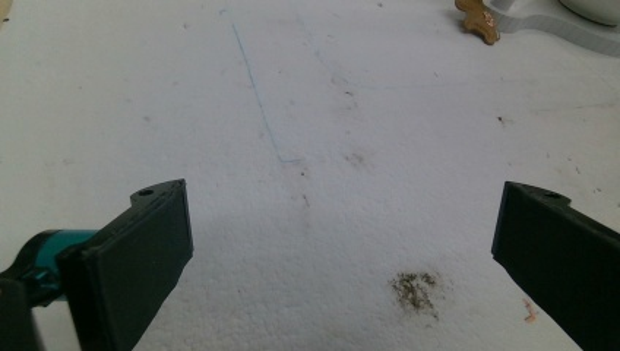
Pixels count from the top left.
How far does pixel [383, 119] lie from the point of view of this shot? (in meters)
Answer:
0.204m
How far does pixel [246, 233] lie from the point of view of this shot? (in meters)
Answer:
0.141m
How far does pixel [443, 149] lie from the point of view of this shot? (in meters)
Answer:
0.199m
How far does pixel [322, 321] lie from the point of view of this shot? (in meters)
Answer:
0.126m
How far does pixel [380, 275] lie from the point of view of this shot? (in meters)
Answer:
0.142m
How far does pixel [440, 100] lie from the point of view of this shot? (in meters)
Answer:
0.229m
